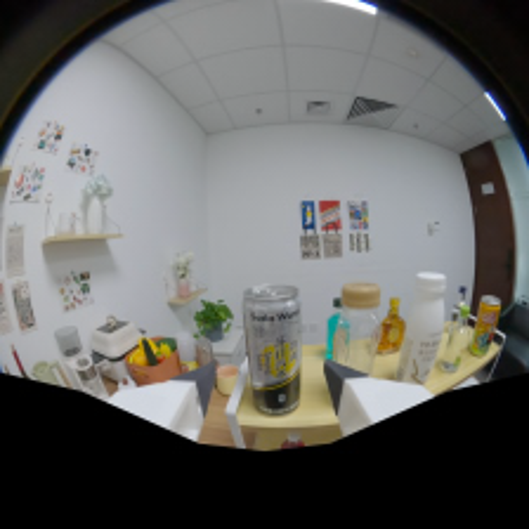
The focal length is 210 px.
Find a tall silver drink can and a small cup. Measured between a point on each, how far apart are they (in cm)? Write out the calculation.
Tall silver drink can: pixel (272, 348), depth ≈ 17.0 cm
Small cup: pixel (227, 379), depth ≈ 60.8 cm
Gap across the image ≈ 33.2 cm
Depth gap = 60.8 − 17.0 = 43.8 cm
Total distance = √(gap across the image² + depth gap²) = √(33.2² + 43.8²) = 55.0 cm
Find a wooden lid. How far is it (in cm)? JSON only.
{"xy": [360, 296], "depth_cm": 16.7}
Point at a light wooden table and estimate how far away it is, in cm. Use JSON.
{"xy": [310, 407], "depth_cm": 19.2}
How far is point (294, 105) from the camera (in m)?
1.49
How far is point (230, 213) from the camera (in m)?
2.02
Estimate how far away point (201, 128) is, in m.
1.78
